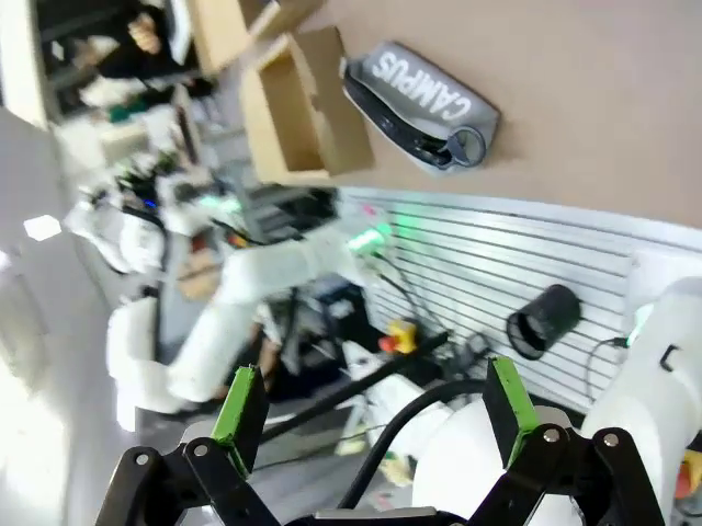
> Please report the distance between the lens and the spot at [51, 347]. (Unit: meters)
Around 2.657 meters.
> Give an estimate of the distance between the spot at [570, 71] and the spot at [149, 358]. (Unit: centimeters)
Estimated: 92.9 centimeters.
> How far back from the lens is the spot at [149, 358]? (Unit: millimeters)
825 millimeters.
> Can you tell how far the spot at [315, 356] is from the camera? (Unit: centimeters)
Maybe 318.2 centimeters.
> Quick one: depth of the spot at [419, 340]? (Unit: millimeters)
Estimated at 1004 millimeters.
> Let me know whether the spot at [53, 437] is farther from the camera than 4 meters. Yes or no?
No
